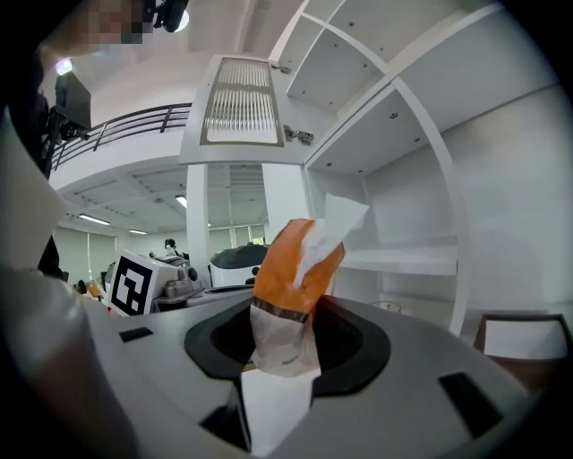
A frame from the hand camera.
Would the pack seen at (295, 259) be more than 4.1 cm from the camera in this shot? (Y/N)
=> Y
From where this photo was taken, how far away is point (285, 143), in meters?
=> Roughly 0.326 m
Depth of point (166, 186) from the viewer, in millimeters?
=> Roughly 2069 mm
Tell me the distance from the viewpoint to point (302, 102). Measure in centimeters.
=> Roughly 39.0 cm
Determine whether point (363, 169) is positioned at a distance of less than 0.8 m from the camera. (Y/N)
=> Y
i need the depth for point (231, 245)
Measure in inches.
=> Roughly 146.8 in
